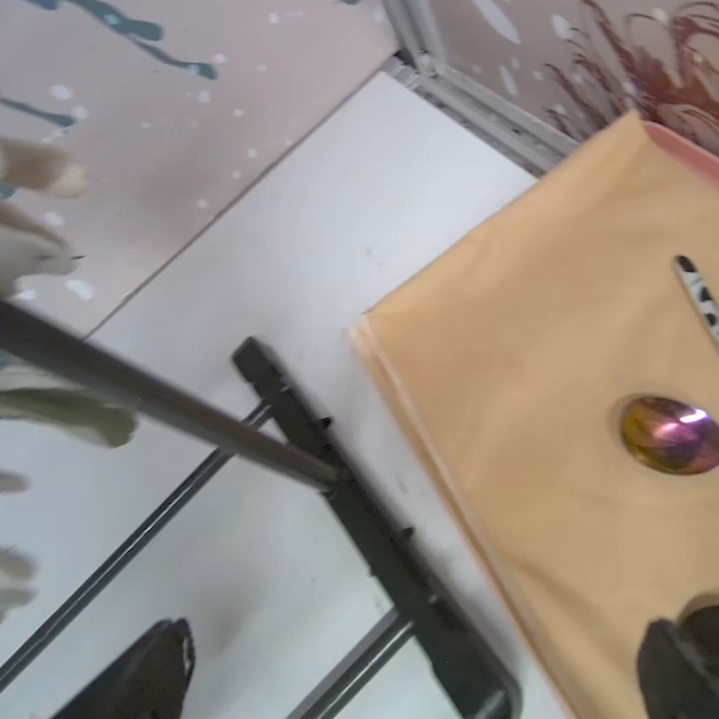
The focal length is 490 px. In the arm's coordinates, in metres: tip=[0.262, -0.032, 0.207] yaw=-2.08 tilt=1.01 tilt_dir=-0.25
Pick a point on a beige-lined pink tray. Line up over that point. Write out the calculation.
Beige-lined pink tray: pixel (538, 309)
Where the gripper would land: (551, 648)
Offset right in the image ≈ 0.016 m, ignoring height (the point only appears left of the landing spot because of the viewpoint)
Offset up in the image ≈ 0.189 m
Image right, in the arm's axes = (cos(yaw), sin(yaw)) = (cos(-2.08), sin(-2.08)) = (-0.487, -0.873)
Image up, in the arm's axes = (-sin(yaw), cos(yaw)) = (0.873, -0.487)
Move = offset right · image right + offset up · image up = 0.016 · (-0.487, -0.873) + 0.189 · (0.873, -0.487) = (0.157, -0.106) m
New position = tip + move = (0.262, -0.032) + (0.157, -0.106) = (0.419, -0.138) m
Distance to move = √(0.157² + (-0.106)²) = 0.189 m
Lined up already (within 0.02 m)? 0.189 ≥ 0.02, so no
